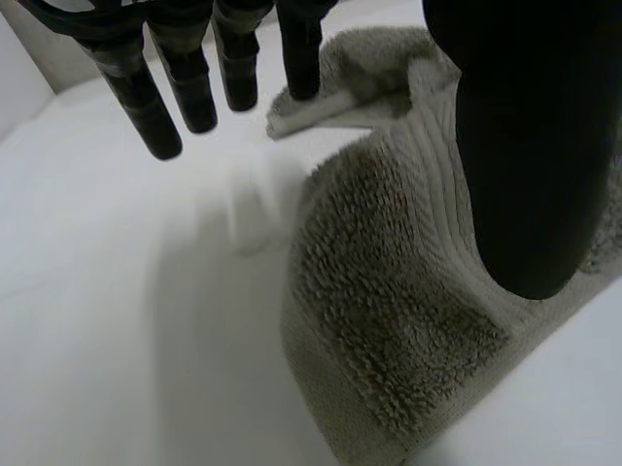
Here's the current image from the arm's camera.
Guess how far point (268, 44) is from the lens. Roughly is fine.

56 cm

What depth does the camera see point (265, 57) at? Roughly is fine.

52 cm

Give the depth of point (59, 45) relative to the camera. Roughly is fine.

59 cm

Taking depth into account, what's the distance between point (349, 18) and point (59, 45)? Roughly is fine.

45 cm

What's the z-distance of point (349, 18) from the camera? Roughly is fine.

56 cm

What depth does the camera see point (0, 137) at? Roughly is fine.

45 cm

